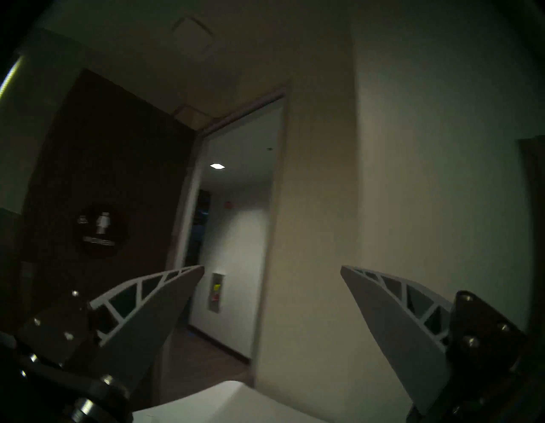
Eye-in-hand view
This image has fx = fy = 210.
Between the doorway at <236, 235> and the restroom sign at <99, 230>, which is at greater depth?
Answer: The doorway
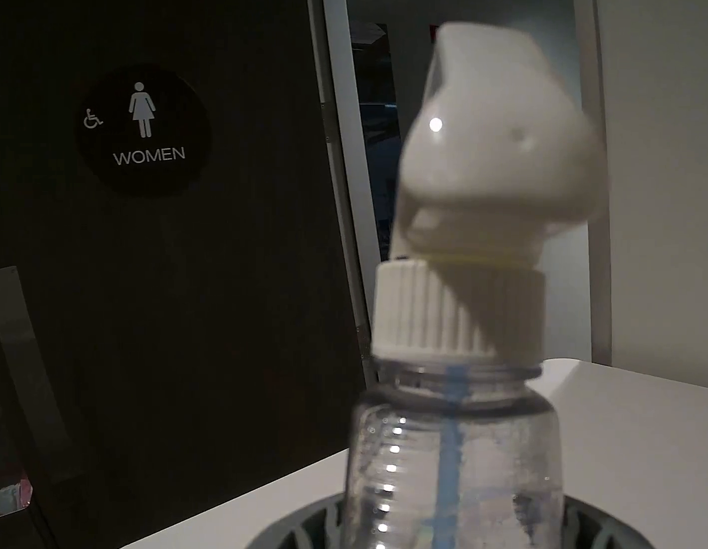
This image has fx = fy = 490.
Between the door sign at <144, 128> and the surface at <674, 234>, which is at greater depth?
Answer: The door sign at <144, 128>
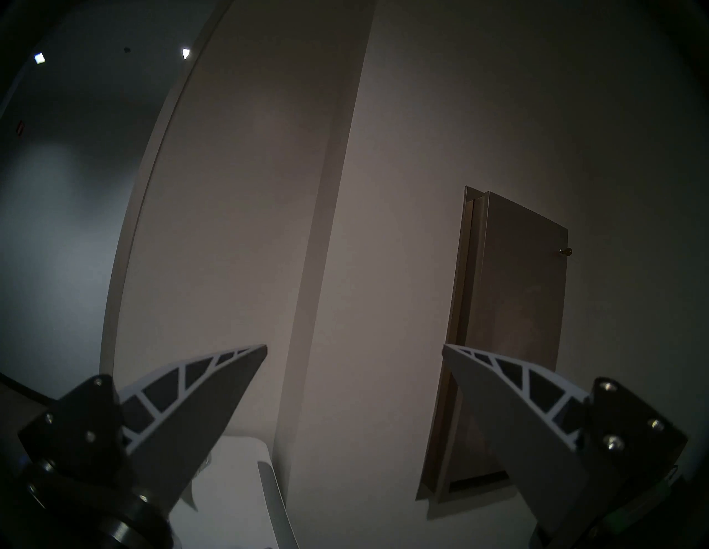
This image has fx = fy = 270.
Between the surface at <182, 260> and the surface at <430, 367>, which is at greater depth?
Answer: The surface at <182, 260>
